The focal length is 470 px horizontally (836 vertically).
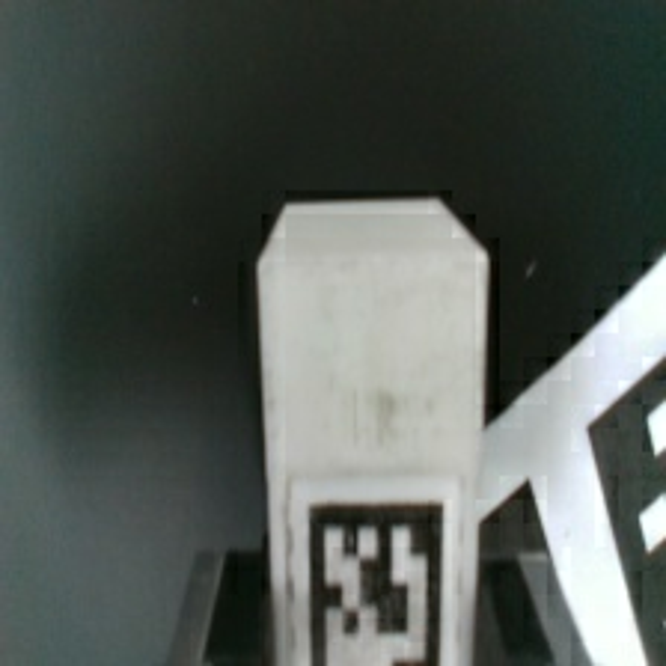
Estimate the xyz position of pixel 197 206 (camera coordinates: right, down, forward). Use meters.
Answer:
(-0.027, -0.013, 0.090)

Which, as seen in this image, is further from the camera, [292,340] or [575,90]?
[575,90]

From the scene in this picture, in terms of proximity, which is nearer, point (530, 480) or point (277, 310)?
point (277, 310)

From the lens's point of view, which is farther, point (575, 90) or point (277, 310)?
point (575, 90)

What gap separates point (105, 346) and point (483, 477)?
0.079 metres

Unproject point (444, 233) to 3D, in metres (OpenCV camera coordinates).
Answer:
(0.015, -0.007, 0.066)

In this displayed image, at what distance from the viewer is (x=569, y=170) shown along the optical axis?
0.299ft

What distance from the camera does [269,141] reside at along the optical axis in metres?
0.088

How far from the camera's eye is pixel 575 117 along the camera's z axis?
90 mm

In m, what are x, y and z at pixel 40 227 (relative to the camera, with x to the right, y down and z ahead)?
(-0.056, -0.011, 0.089)

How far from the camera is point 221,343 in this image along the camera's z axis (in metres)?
0.094

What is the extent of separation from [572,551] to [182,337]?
0.285 feet

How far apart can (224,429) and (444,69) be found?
59 millimetres

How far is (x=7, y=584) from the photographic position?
10.1cm

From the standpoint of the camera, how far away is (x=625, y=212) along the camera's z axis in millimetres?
93

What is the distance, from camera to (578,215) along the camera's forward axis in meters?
0.093

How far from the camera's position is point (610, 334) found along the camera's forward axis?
96 mm

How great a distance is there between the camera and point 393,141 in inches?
3.50

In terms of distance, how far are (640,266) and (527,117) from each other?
0.097ft

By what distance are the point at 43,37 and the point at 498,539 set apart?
10.5cm
